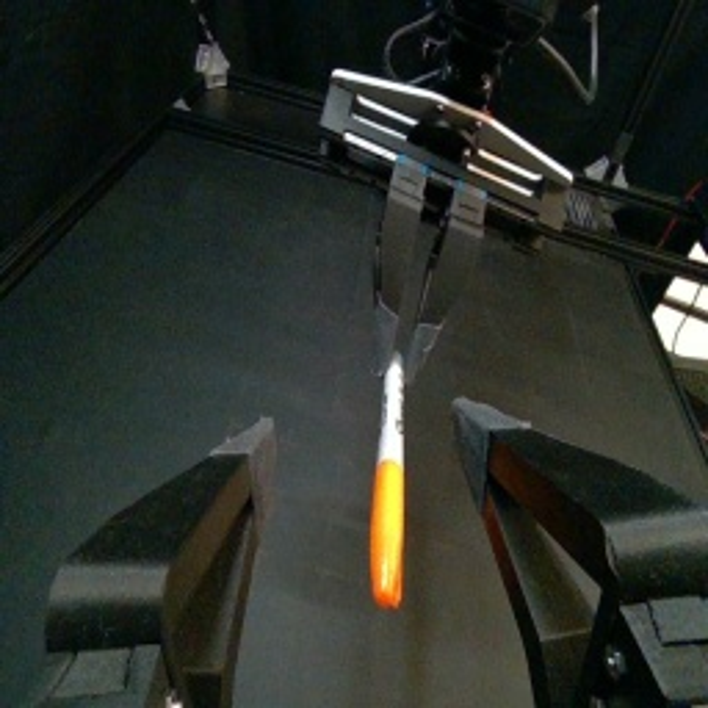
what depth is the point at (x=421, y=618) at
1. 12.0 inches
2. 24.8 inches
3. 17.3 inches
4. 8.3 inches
1
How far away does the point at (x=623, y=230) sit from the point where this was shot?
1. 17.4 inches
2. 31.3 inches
2
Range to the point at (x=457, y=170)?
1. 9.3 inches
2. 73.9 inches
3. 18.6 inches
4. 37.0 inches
1
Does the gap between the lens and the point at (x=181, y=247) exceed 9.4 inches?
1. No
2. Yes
2
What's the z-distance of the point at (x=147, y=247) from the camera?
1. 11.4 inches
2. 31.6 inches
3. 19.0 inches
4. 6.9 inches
3
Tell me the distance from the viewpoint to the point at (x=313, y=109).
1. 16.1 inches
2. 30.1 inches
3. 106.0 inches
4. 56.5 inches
2
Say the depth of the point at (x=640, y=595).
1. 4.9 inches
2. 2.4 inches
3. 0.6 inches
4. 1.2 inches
2
